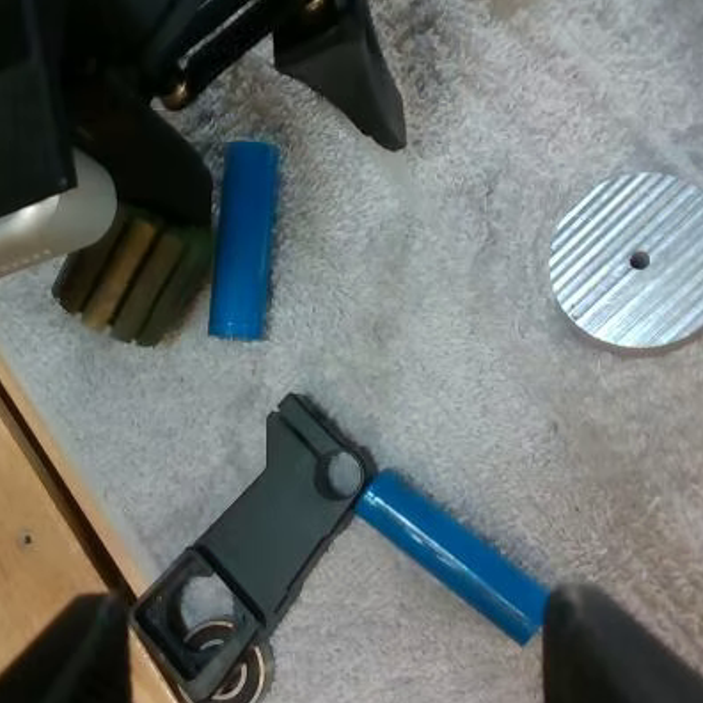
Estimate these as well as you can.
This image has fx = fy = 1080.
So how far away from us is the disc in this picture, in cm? 30.3 centimeters
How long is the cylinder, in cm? 6.4 centimeters
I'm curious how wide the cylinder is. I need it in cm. 1.9 centimeters
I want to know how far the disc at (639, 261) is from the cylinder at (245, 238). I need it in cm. 12.2 centimeters
